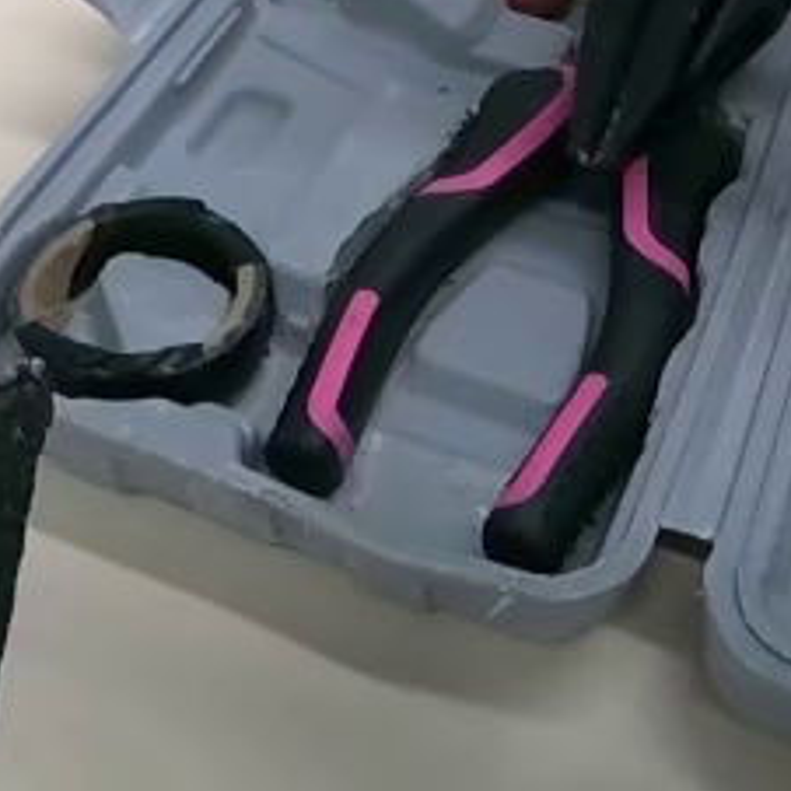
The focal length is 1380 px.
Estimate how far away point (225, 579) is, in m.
0.208
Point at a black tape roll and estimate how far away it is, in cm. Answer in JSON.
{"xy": [180, 232], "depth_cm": 23.4}
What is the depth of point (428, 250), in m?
0.231
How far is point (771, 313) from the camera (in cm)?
22.3
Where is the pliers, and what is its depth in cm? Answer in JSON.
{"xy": [505, 162], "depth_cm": 24.3}
